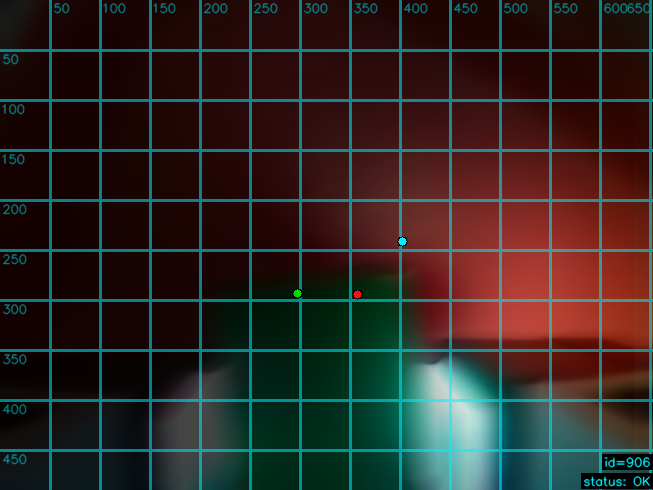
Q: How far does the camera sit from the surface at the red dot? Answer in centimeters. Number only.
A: 6.9
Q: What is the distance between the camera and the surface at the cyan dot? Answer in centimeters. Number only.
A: 10.6
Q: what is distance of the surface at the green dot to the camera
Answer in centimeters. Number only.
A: 6.9
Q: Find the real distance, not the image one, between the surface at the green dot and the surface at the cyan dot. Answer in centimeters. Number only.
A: 5.0
